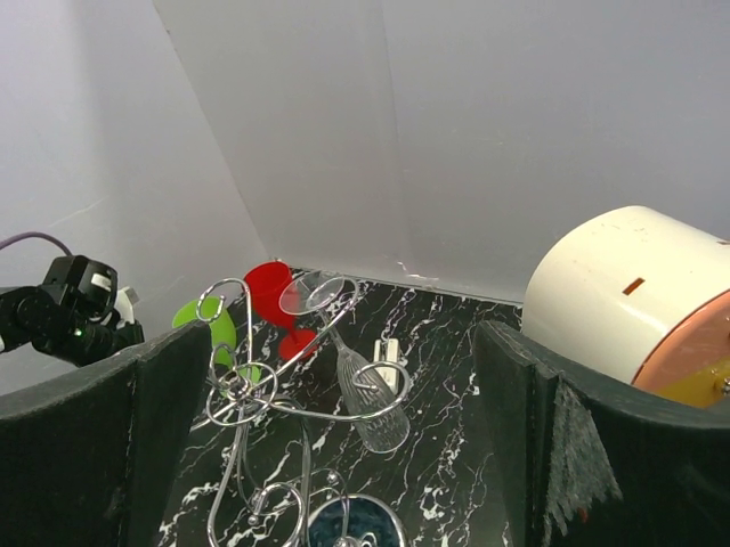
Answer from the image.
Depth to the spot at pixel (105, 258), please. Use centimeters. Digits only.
76.4
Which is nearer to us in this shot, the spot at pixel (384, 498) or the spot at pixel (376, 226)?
spot at pixel (384, 498)
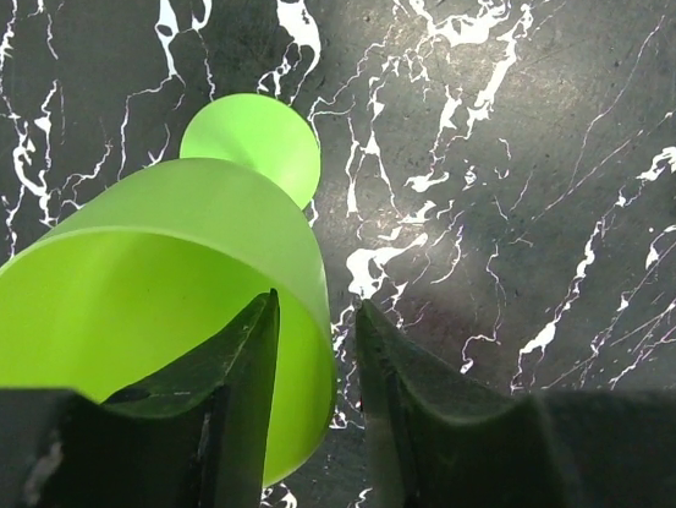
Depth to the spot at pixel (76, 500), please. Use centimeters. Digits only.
3.9
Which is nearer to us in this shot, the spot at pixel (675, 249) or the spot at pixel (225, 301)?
spot at pixel (225, 301)
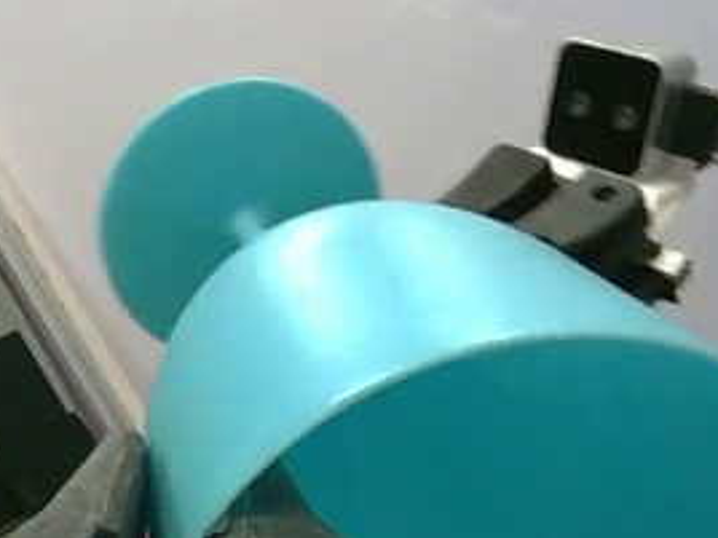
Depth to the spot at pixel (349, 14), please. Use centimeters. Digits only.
73.9
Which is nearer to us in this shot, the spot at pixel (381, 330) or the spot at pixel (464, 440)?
spot at pixel (381, 330)
